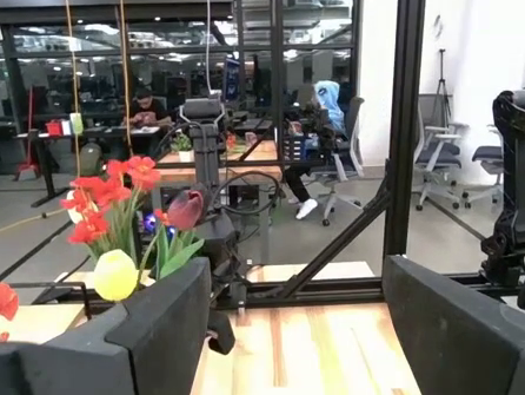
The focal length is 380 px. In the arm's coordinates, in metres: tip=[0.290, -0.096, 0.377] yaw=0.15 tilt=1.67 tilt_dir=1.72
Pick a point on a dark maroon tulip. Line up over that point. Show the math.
Dark maroon tulip: pixel (184, 214)
Spot straight below the gripper: below the picture
Gap right in the picture ~ -0.099 m
Gap up in the picture ~ 0.293 m
Picture right, in the arm's axes = (cos(yaw), sin(yaw)) = (cos(0.15), sin(0.15)) = (0.989, 0.149)
Picture up, in the arm's axes = (-sin(yaw), cos(yaw)) = (-0.149, 0.989)
Move = gap right * picture right + gap up * picture up = -0.099 * (0.989, 0.149) + 0.293 * (-0.149, 0.989) = (-0.142, 0.275) m
Goal = tip + move = (0.290, -0.096) + (-0.142, 0.275) = (0.148, 0.179) m
Distance to move = sqrt((-0.142)**2 + 0.275**2) = 0.309 m
Already lined up (within 0.02 m)? 0.309 >= 0.02, so no
